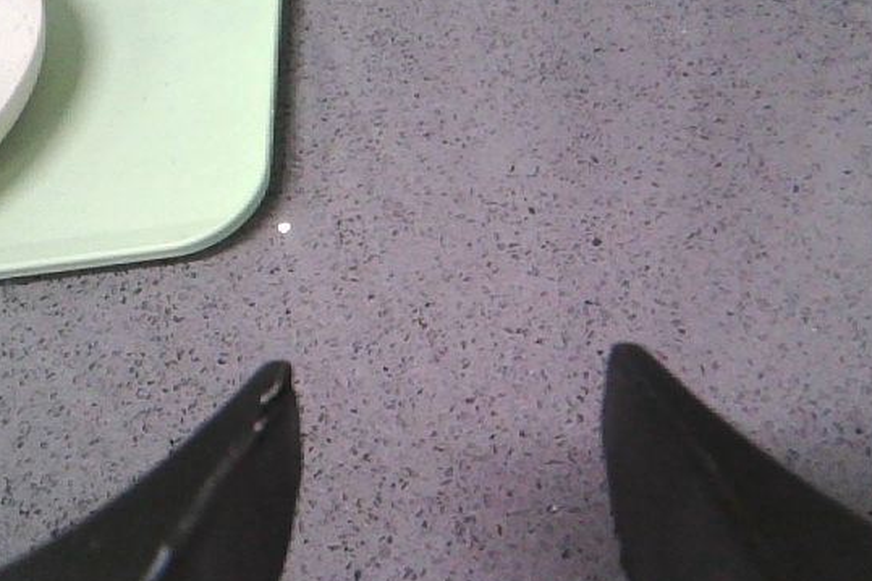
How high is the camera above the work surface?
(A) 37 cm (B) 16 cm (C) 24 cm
C
